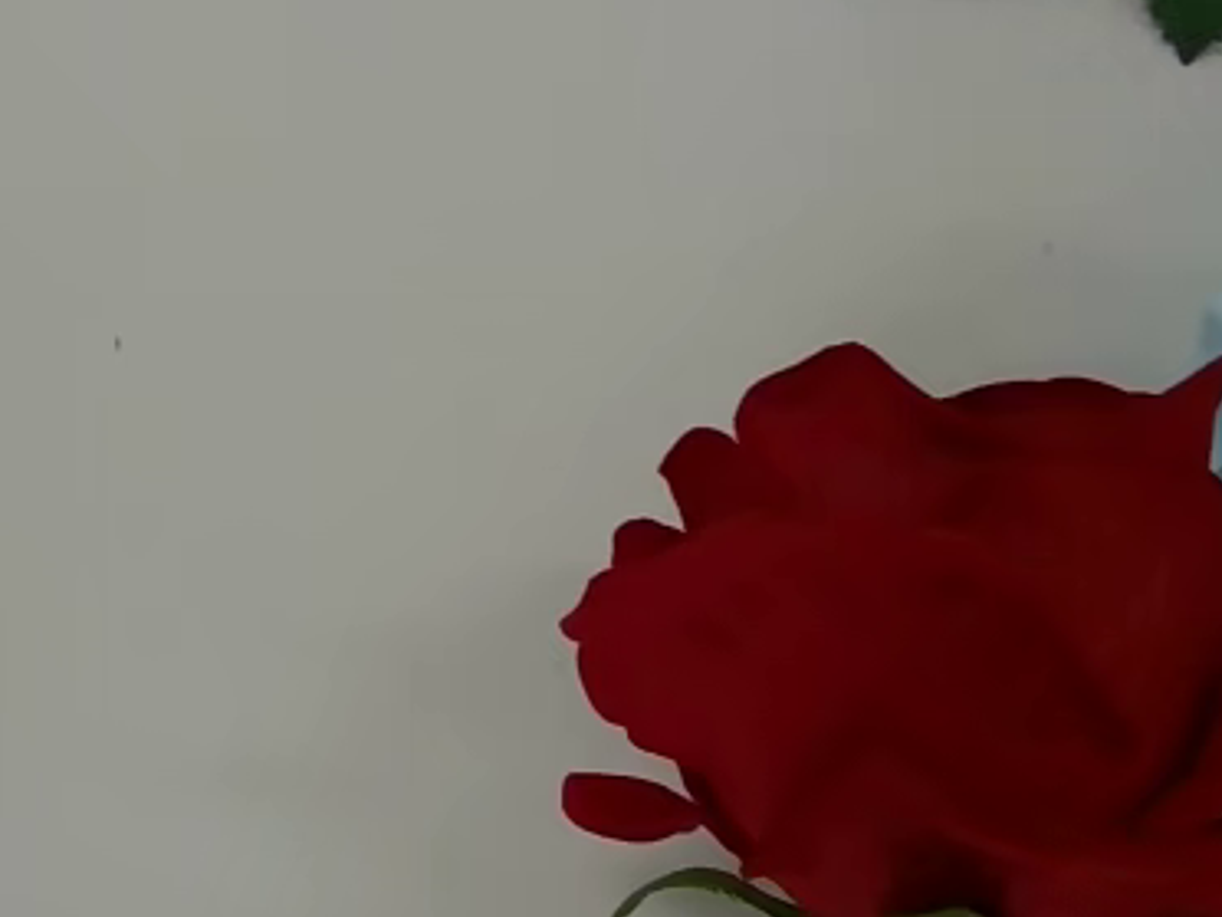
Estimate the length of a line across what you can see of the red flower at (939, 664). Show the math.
Physical size: about 5.4 cm
Endpoints: (928, 909), (951, 400)
Size in pixels = sqrt((951 - 928)^2 + (909 - 400)^2) = 510 px
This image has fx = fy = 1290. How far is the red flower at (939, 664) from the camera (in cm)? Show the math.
Distance = focal length * physical size / size in pixels = 1290 * 5.4 / 510 = 13.7 cm
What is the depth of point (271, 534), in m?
0.206
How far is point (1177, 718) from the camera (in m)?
0.130
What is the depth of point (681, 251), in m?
0.213
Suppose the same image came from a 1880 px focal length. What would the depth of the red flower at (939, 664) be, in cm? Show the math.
Distance = focal length * physical size / size in pixels = 1880 * 5.4 / 510 = 19.9 cm
